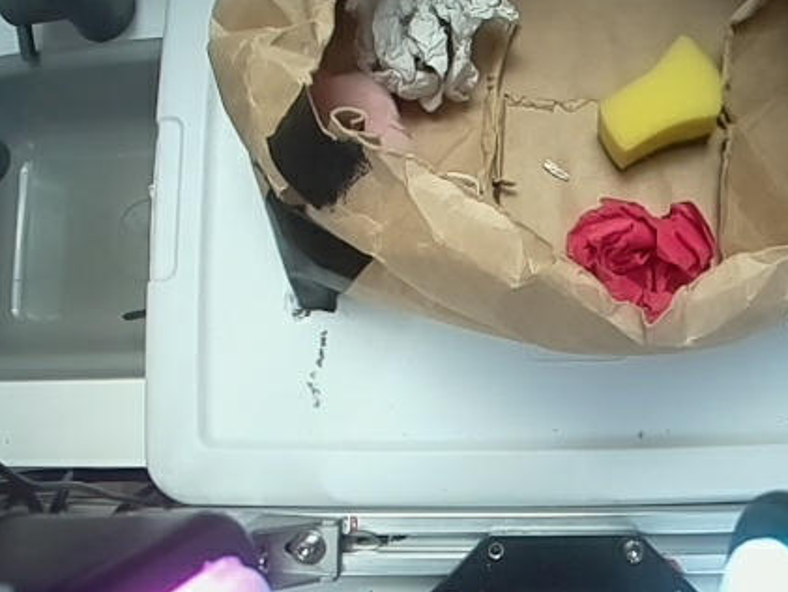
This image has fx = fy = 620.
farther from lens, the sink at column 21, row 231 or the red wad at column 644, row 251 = sink
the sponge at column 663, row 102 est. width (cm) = 3.6
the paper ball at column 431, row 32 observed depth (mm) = 258
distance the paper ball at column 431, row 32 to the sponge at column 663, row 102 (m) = 0.104
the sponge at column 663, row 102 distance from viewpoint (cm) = 26.4
